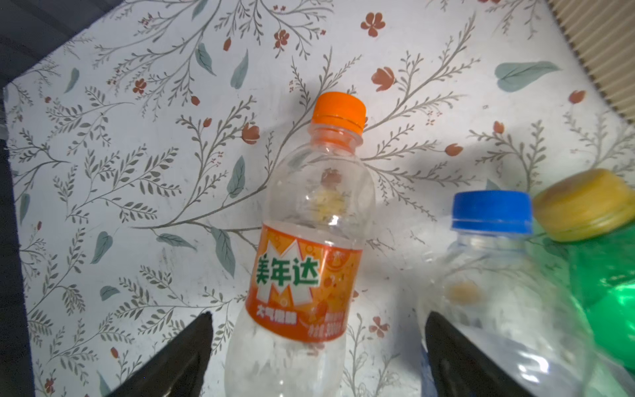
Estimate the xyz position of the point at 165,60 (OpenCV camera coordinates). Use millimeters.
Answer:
(-139, -118, 203)

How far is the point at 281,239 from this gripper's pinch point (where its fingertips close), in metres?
0.038

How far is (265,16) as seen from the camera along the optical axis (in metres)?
0.182

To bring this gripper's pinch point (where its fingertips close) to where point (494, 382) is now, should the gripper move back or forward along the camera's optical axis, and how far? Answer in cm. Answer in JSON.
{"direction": "back", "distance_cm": 3.3}

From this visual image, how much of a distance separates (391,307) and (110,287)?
9.46 inches

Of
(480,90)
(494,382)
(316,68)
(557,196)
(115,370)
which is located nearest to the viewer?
(494,382)

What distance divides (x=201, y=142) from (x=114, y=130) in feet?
0.329

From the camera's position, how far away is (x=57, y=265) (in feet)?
0.713

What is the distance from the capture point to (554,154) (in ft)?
0.421

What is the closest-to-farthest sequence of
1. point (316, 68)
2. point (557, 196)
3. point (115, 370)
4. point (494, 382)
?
point (494, 382), point (557, 196), point (316, 68), point (115, 370)

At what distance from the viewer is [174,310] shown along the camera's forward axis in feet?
0.598

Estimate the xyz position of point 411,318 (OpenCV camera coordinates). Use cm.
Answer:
(5.9, 7.0, 14.0)

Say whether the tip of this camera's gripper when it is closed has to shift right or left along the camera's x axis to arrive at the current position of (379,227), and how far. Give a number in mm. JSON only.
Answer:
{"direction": "right", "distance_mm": 42}

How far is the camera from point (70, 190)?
220 millimetres

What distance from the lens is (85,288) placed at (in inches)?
8.12

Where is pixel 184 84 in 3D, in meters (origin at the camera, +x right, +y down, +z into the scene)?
(-0.117, -0.094, 0.196)

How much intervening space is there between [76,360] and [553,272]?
373 millimetres

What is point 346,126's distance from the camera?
118 mm

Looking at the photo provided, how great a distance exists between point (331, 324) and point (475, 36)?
18.3 centimetres

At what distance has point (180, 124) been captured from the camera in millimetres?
194

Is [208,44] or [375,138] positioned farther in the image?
[208,44]

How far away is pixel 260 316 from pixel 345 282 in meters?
0.042

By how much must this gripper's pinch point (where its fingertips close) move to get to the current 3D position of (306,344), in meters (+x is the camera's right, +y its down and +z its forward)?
(-0.004, 0.010, 0.006)

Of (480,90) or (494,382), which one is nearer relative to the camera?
(494,382)

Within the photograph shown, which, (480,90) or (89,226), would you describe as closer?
(480,90)

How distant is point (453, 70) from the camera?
14.5cm

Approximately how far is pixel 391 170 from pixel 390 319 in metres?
0.090
